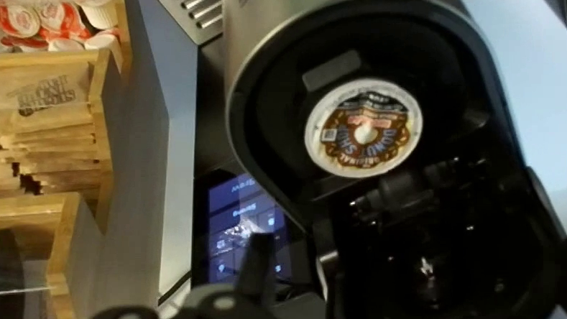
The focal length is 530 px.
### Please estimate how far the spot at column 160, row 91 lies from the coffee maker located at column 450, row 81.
Estimated: 390mm.

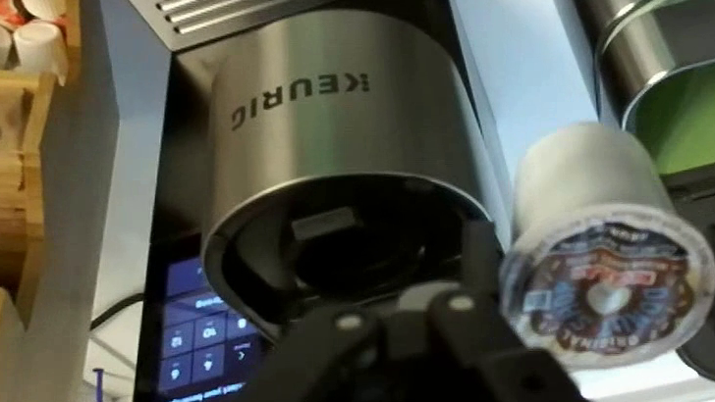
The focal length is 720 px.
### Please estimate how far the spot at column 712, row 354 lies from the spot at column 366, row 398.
Estimated: 340mm.

